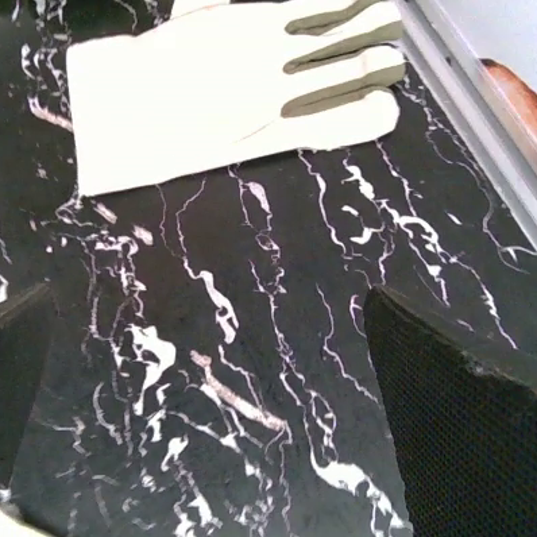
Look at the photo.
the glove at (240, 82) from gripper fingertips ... 11 in.
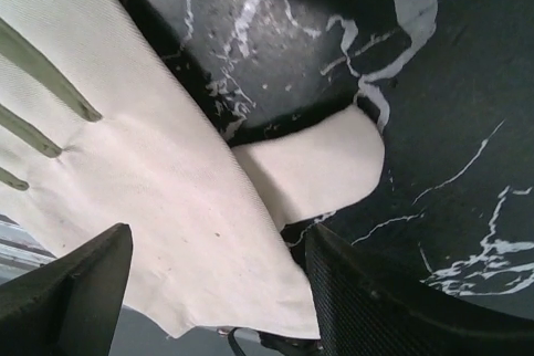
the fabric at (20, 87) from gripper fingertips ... 3 in.
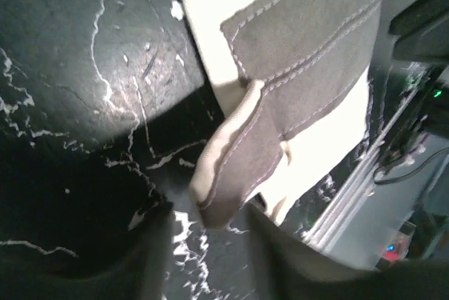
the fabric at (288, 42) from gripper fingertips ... 3 in.
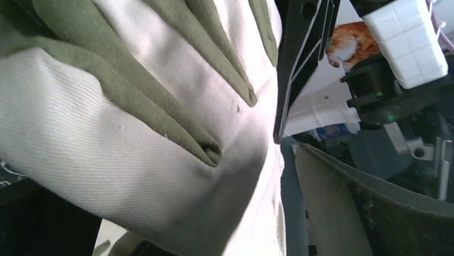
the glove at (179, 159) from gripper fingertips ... 2 in.
